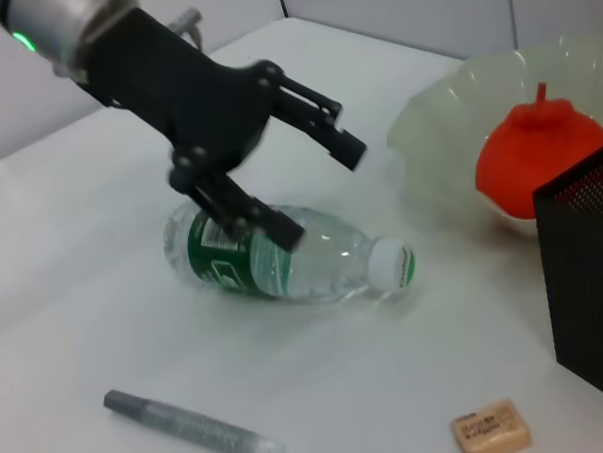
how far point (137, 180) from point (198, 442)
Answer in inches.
13.7
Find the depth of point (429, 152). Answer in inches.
20.8
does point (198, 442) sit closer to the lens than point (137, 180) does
Yes.
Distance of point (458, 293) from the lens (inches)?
17.9
